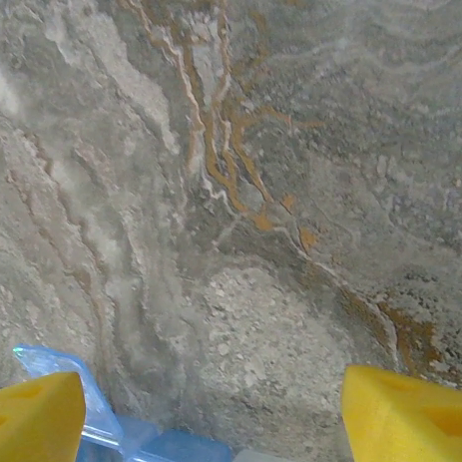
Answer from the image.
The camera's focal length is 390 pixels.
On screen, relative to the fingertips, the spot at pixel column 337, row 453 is lower.
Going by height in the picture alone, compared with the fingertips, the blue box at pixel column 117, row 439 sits lower.
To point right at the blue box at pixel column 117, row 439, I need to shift 3.0 cm left and 4.0 cm down.
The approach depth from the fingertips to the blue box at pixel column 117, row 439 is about 1.7 cm.
